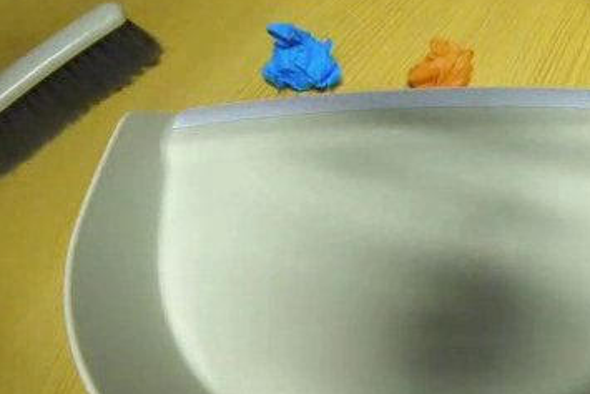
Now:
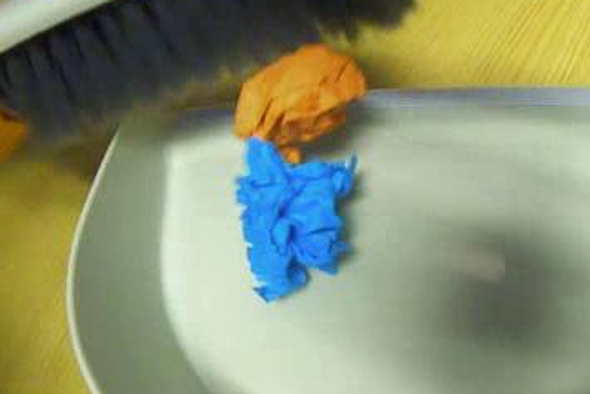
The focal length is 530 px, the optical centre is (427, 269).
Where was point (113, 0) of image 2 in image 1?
moved
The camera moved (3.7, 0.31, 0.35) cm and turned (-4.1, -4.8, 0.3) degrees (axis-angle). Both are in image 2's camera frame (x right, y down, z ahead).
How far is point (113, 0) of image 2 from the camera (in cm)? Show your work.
In image 1: it moved, so can't triangulate
Estimated depth ≈ 11.8 cm
